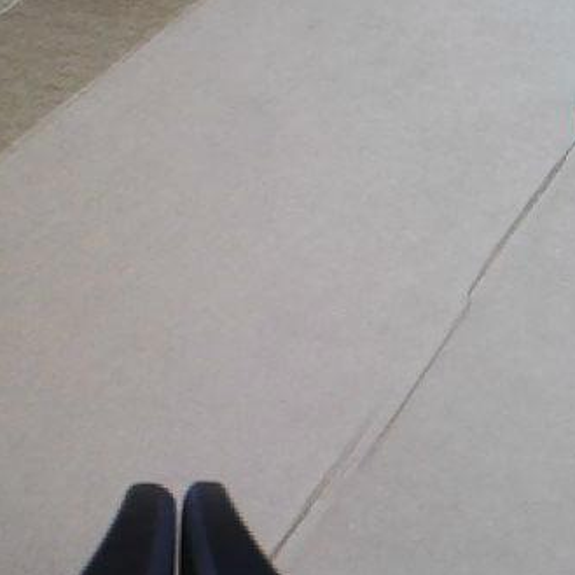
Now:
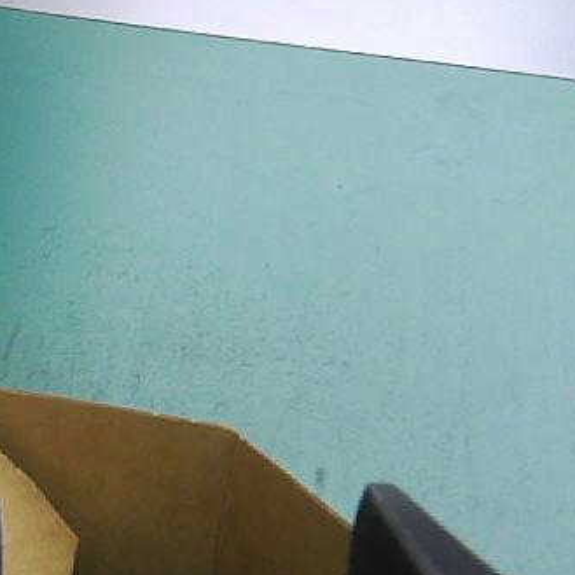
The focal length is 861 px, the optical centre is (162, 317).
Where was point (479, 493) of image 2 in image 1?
out of view
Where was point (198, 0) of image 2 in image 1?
out of view
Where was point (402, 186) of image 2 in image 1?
out of view
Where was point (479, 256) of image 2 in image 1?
out of view
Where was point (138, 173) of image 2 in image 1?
out of view
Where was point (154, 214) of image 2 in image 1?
out of view
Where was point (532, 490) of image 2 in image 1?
out of view
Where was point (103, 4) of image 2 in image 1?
out of view
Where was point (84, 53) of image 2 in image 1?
out of view
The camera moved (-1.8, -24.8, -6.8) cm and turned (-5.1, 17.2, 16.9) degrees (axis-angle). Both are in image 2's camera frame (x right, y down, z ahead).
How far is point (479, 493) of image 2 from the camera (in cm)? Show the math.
Same point in image 1: out of view, so can't triangulate
Estimated depth ≈ 48.0 cm
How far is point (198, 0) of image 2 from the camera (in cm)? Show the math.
Same point in image 1: out of view, so can't triangulate
Estimated depth ≈ 82.5 cm
